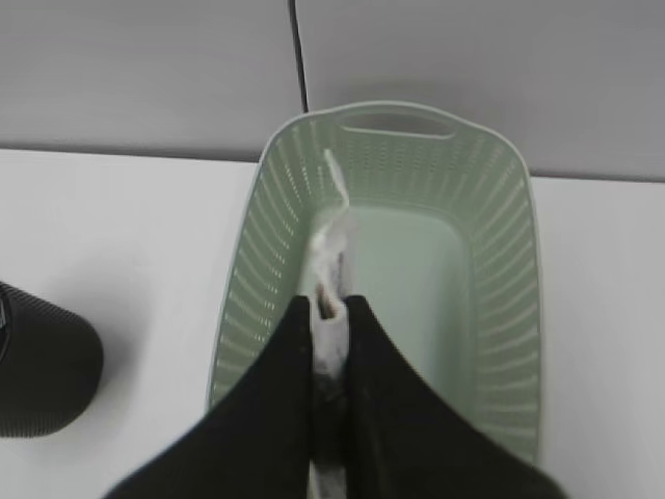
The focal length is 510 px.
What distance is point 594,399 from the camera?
305 mm

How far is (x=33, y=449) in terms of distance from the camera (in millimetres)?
304

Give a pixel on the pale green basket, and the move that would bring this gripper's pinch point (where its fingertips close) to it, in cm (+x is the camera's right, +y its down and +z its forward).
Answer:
(499, 313), offset (10.3, 2.6, 19.5)

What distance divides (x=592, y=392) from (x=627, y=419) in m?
0.02

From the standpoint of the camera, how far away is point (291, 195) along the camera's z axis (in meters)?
0.36

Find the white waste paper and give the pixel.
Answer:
(331, 250)

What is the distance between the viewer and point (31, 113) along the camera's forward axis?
0.41 m

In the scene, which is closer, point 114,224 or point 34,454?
point 34,454

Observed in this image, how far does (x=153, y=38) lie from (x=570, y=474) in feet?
1.18

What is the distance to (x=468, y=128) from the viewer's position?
0.32m

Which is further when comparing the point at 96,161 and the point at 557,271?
the point at 96,161

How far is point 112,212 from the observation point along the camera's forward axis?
0.36 m

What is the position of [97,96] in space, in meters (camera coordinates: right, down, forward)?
(-0.177, -0.100, 0.383)

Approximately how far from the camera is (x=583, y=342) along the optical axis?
12.46 inches

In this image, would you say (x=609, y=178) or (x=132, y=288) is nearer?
(x=132, y=288)

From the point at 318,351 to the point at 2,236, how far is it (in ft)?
1.11

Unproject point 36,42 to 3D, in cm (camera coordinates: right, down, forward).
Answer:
(-19.5, -12.3, 33.7)

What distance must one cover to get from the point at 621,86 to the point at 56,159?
0.39m

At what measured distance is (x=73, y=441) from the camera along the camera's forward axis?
0.30 metres
